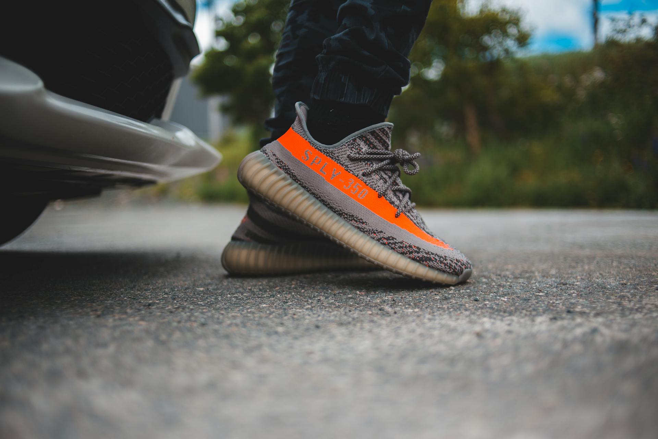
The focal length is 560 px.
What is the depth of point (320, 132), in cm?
65.4
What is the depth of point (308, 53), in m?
0.748
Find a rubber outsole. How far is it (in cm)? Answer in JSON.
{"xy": [328, 220], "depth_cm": 62.2}
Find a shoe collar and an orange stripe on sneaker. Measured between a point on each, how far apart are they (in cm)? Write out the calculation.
Shoe collar: at (305, 116), depth ≈ 66.2 cm
Orange stripe on sneaker: at (351, 185), depth ≈ 63.0 cm
Offset across the image ≈ 9.8 cm
Depth offset = 66.2 - 63.0 = 3.2 cm
Total distance = √(offset across the image² + depth offset²) = √(9.8² + 3.2²) = 10.3 cm
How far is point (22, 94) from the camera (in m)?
0.469
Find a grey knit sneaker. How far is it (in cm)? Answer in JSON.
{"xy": [354, 199], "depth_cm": 62.6}
